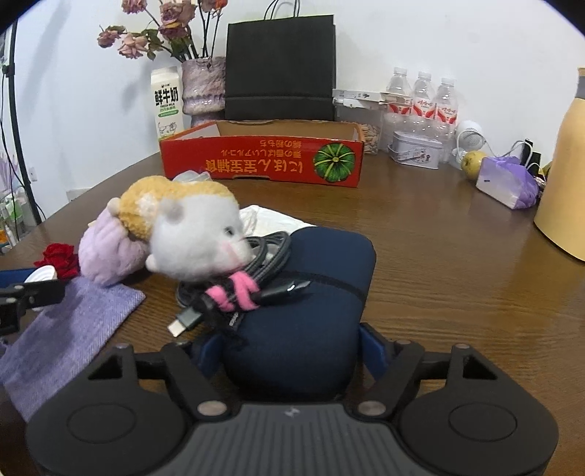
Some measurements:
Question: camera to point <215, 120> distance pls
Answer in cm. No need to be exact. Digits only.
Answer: 60

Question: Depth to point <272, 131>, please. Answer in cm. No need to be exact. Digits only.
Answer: 56

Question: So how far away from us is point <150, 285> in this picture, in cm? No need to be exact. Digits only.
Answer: 21

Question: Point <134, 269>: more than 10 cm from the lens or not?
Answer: yes

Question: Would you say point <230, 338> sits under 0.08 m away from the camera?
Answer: no

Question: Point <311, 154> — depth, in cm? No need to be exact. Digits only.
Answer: 36

